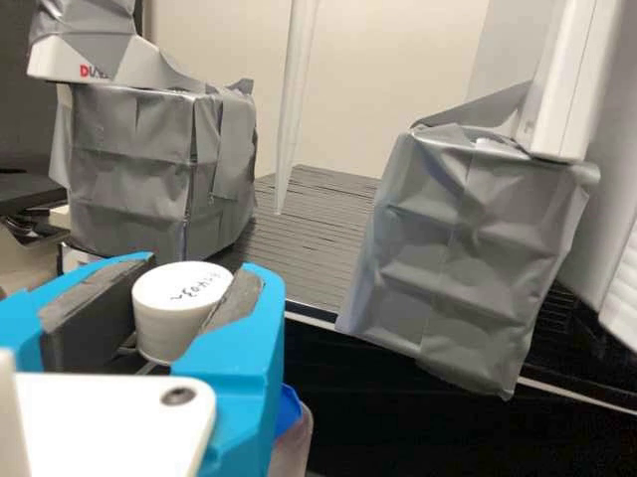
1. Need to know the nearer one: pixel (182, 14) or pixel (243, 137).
pixel (243, 137)
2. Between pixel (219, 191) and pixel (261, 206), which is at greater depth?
pixel (261, 206)
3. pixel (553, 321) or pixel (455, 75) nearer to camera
pixel (553, 321)
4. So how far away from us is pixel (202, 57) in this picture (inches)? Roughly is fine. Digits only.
33
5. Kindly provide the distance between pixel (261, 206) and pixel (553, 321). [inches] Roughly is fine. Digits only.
12
